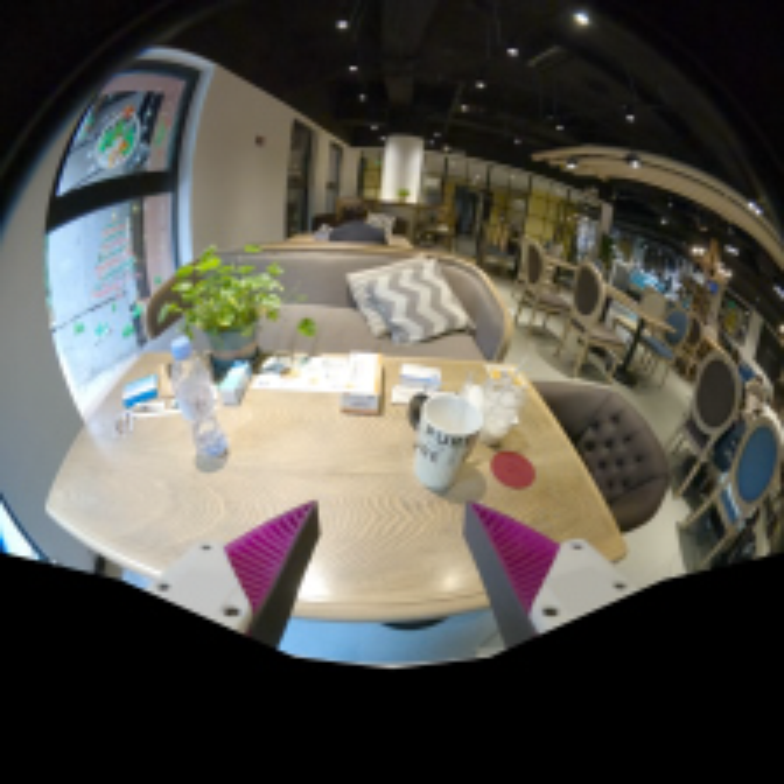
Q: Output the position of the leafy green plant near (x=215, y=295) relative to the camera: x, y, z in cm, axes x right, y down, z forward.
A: (-39.3, -20.8, 56.6)
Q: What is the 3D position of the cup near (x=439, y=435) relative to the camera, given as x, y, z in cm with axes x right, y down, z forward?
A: (6.1, 6.1, 40.6)
